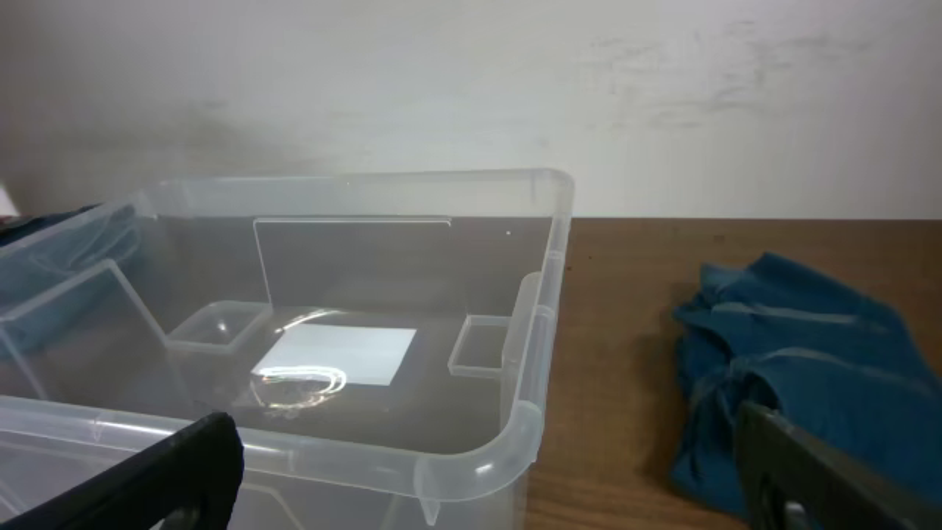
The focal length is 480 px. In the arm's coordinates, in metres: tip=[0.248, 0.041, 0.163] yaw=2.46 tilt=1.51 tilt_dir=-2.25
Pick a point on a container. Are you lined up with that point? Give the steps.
Container: at (321, 306)
Going straight down, the gripper lands: below the image
Error right in the image ≈ -0.161 m
Error up in the image ≈ 0.330 m
Image right, in the arm's axes = (cos(yaw), sin(yaw)) = (cos(2.46), sin(2.46)) = (-0.777, 0.630)
Image up, in the arm's axes = (-sin(yaw), cos(yaw)) = (-0.630, -0.777)
Move = error right × image right + error up × image up = -0.161 × (-0.777, 0.630) + 0.330 × (-0.630, -0.777) = (-0.083, -0.358) m
Goal = tip + move = (0.248, 0.041) + (-0.083, -0.358) = (0.165, -0.317) m
Distance to move = √((-0.083)² + (-0.358)²) = 0.367 m
Lined up (within 0.02 m)? 0.367 ≥ 0.02, so no
